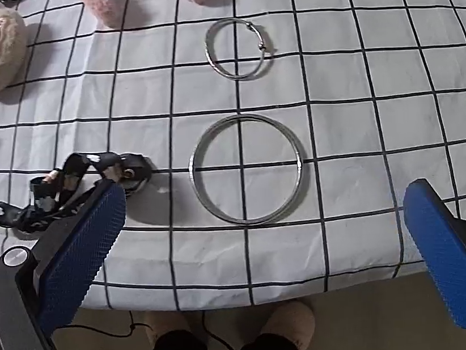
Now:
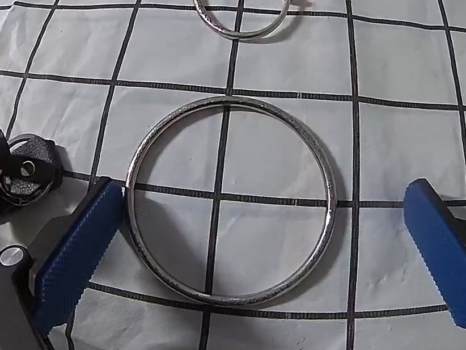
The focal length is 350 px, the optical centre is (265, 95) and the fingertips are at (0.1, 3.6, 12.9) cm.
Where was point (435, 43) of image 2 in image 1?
[356, 61]
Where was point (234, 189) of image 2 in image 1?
[250, 161]
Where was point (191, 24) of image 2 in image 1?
[208, 74]
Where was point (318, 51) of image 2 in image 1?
[284, 78]
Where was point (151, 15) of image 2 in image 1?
[182, 71]
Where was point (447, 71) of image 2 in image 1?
[364, 78]
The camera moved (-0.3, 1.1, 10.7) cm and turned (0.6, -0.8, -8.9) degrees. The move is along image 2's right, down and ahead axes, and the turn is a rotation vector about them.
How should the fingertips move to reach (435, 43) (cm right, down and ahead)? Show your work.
Match in image 1: (356, 61)
Lens distortion: too large to triangulate
Depth by eye ≈ 14.1 cm
Right of the camera ≈ 7.5 cm
Down from the camera ≈ -2.3 cm
From the fingertips = (right, down, depth) − fingertips = (7.5, -2.3, 14.1) − (0.1, 3.6, 12.9) = (7.4, -5.9, 1.2) cm
Would the fingertips close on that exact spot? no
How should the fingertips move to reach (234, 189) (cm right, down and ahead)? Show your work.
Match in image 1: (250, 161)
Lens distortion: small
Without the rotation = (250, 161) rotated by (-0.6, 0.8, 8.9) degrees = (245, 162)
Shift in y = 162 − 189 = -27 px
Pixels from centre = 162 − 95 = 67 px
Depth = (focal length × move down − pixels from centre × move ahead) / shift = (350 × 1.1 − 67 × 10.7) / (-27) = (385 − 716.9) / (-27) = -331.9 / (-27) = 12.3 cm
Right of the camera = (x − centre x) × depth / focal length = (234 − 265) × 12.3 / 350 = -1.1 cm
Down from the camera = (y − centre y) × depth / focal length = (189 − 95) × 12.3 / 350 = 3.3 cm
From the fingertips = (right, down, depth) − fingertips = (-1.1, 3.3, 12.3) − (0.1, 3.6, 12.9) = (-1.2, -0.3, -0.6) cm
Would the fingertips close on that exact spot? yes
